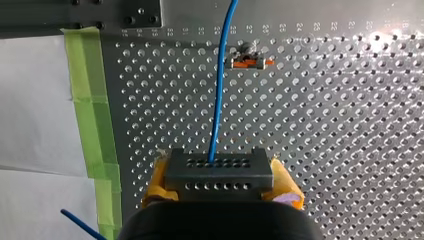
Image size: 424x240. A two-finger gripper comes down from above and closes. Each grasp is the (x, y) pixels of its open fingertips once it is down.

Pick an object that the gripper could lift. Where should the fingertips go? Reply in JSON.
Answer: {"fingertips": [[249, 79], [250, 41]]}

